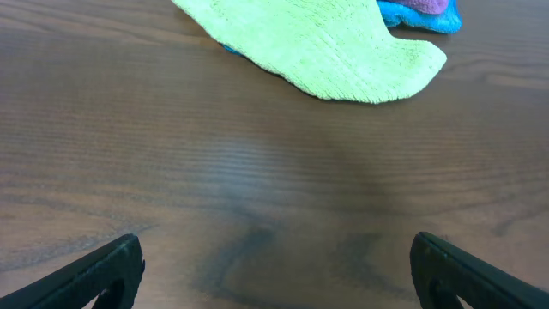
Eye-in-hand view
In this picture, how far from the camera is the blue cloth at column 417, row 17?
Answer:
It's about 32.9 cm away.
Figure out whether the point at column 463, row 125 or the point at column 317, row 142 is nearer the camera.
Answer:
The point at column 317, row 142 sits closer.
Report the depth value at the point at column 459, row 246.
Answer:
Approximately 21.1 cm.
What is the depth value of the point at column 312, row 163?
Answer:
Its depth is about 23.1 cm.
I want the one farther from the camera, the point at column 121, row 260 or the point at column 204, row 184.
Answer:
The farther one is the point at column 204, row 184.
